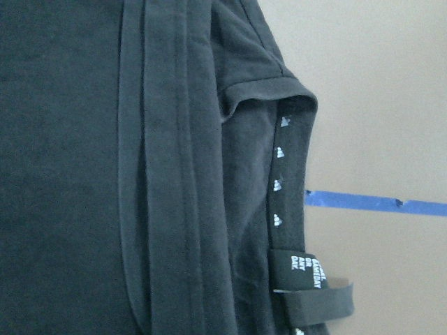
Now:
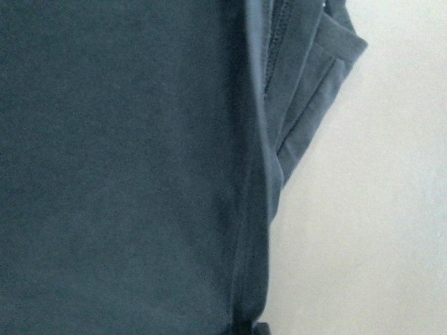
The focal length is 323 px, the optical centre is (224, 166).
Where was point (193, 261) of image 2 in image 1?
out of view
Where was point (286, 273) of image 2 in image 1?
out of view
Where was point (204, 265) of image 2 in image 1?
out of view
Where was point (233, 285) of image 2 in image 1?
out of view
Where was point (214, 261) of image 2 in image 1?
out of view
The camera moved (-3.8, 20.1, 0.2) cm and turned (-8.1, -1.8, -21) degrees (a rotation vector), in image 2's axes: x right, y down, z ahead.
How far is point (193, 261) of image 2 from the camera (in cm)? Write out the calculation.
In image 1: out of view, so can't triangulate
Depth by eye ~ 15.9 cm
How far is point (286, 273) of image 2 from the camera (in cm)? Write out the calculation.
In image 1: out of view, so can't triangulate
Depth by eye ~ 18.4 cm
